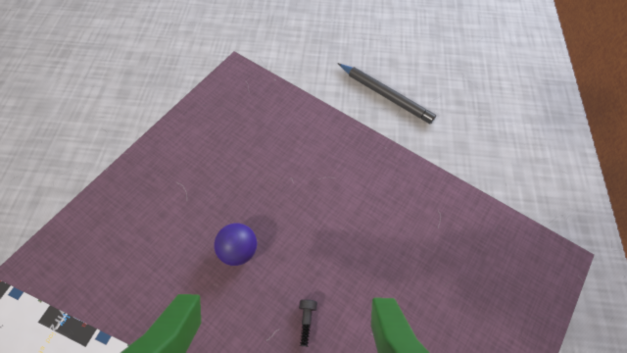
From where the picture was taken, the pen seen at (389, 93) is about 0.304 meters away.
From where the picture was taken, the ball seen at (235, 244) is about 0.227 meters away.
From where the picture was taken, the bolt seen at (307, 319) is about 0.224 meters away.
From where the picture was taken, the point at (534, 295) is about 0.239 meters away.
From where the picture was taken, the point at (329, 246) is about 0.254 meters away.
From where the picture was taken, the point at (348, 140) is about 0.292 meters away.
